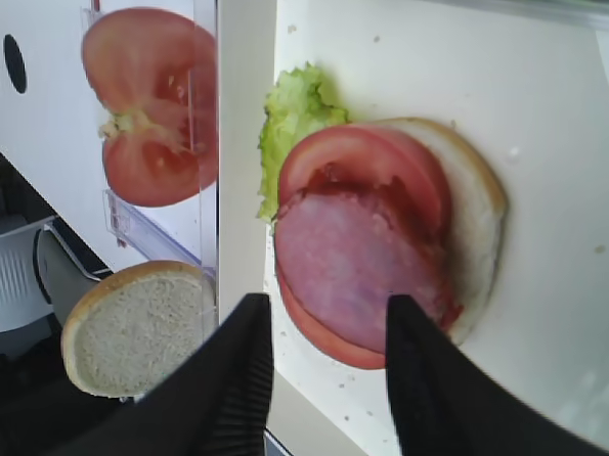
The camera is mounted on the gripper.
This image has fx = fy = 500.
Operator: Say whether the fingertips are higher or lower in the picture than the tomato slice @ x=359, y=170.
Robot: lower
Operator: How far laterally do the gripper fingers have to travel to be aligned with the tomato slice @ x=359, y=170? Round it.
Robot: 1 cm right
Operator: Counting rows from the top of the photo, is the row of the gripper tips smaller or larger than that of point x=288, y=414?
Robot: smaller
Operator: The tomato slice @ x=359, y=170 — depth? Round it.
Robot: around 16 cm
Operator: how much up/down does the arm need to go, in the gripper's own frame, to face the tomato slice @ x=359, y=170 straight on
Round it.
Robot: 2 cm up
